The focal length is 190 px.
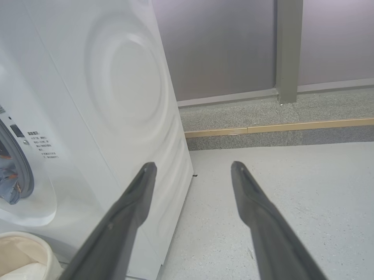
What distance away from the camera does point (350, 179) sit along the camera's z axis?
0.647m

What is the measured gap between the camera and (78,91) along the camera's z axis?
0.300 m

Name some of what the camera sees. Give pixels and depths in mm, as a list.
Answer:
- washing machine [109, 89]: 365 mm
- grey wall [226, 43]: 983 mm

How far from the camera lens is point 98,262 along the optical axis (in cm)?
6.3

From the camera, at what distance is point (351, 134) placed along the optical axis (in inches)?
31.04

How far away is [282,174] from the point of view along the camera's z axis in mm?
744

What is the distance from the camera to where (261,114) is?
960mm

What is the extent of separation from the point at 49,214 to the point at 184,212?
40.2 centimetres

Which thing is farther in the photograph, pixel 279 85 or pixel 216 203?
pixel 279 85

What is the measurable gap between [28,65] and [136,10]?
0.311 m

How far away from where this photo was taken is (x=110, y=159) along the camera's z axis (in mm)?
363

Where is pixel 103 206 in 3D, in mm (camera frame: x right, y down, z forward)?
(-148, 118, 344)

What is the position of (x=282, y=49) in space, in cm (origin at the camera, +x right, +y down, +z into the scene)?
(46.5, -44.4, 90.1)

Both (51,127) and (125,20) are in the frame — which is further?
(125,20)

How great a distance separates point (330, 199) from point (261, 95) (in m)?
0.644

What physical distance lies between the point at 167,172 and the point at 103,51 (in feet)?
1.214

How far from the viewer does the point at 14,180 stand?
0.413 meters

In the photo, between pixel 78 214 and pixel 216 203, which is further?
pixel 216 203
